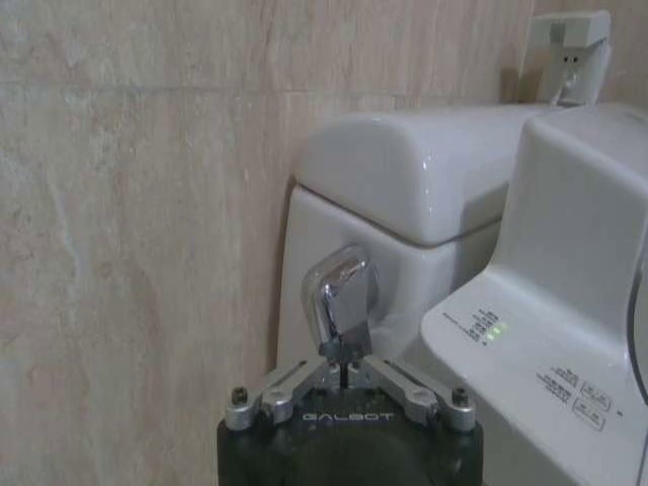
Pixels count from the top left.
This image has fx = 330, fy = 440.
From the lens, the chrome flush lever at x=339, y=293 is about 0.24 metres away.
In this image, the depth of the point at x=21, y=286 is roughly 0.23 metres.
The camera is separated from the point at x=522, y=79 by 0.74 metres.
The chrome flush lever at x=339, y=293 lies at a distance from the point at x=347, y=262 of about 0.02 metres.
The z-distance from the camera to the point at x=146, y=291 is 0.29 metres.
The point at x=73, y=306 is at a depth of 0.25 metres.
The point at x=347, y=262 sits 0.25 metres from the camera.
The distance separating the point at x=21, y=286 and the point at x=73, y=306 is roughly 0.03 metres.
